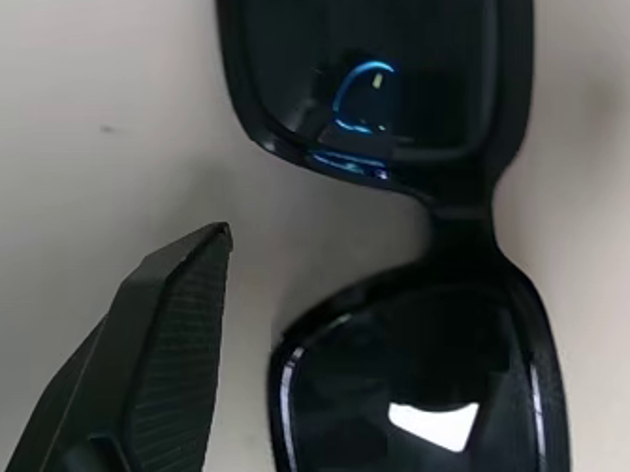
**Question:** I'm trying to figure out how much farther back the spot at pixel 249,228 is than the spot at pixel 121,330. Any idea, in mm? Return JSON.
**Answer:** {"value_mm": 43}

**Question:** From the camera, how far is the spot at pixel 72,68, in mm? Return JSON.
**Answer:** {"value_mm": 131}

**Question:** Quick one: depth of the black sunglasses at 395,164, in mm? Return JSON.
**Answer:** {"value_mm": 131}

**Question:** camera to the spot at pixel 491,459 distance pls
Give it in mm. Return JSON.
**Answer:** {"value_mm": 138}

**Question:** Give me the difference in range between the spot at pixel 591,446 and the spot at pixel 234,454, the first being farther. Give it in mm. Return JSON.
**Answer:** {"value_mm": 23}

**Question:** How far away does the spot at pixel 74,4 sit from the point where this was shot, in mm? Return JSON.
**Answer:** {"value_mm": 130}

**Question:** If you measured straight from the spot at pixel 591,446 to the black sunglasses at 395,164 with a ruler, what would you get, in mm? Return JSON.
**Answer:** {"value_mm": 88}

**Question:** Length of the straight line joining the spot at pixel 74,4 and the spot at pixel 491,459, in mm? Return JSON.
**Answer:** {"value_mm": 112}

